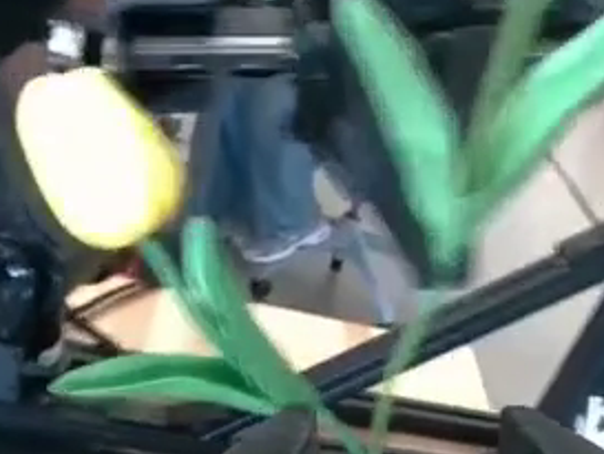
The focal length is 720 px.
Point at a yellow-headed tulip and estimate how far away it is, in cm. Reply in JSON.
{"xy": [98, 149], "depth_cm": 19.2}
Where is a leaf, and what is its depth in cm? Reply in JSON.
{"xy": [178, 377], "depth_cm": 22.0}
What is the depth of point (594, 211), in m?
3.31
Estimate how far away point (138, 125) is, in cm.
19.7
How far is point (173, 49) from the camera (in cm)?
23.0
